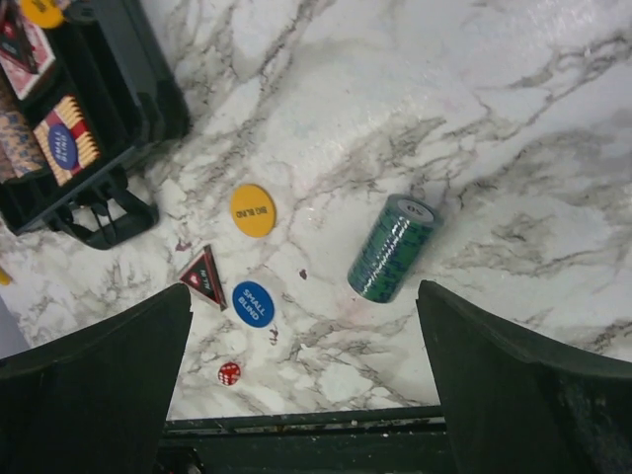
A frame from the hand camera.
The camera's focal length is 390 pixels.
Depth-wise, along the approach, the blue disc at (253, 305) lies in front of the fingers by 11.5 cm.
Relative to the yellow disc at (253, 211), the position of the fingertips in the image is lower.
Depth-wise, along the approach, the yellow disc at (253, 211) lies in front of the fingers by 15.8 cm.
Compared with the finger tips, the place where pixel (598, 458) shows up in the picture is lower.
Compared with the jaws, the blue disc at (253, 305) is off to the left.
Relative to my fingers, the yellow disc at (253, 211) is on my left.
